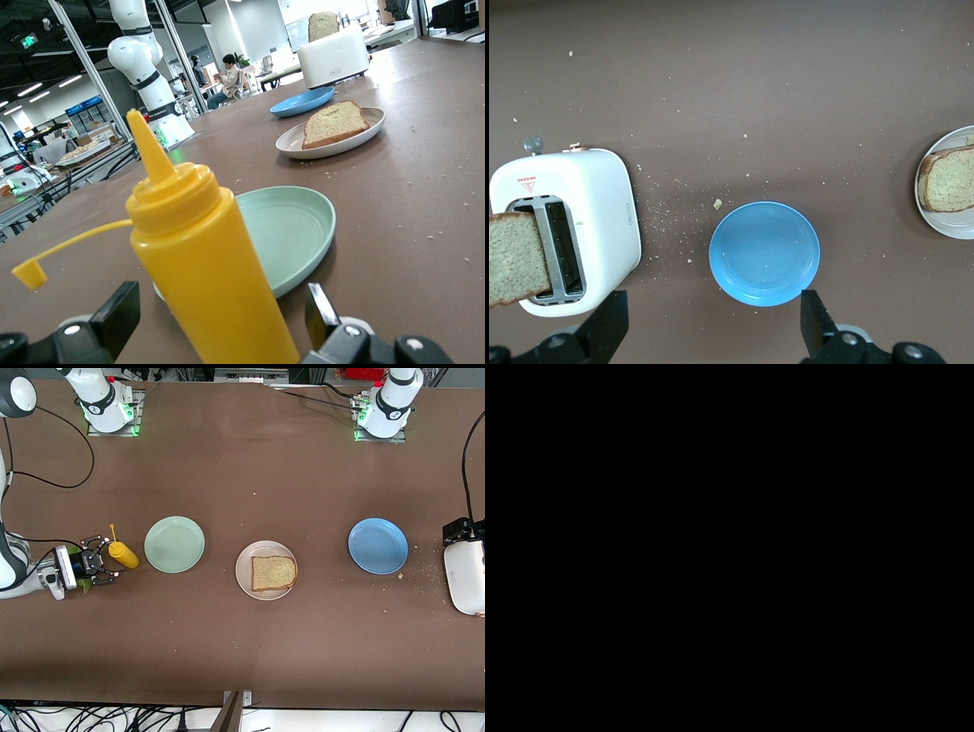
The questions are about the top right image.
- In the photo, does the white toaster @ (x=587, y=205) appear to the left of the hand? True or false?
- true
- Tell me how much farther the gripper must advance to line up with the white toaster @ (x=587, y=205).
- About 22.0 cm.
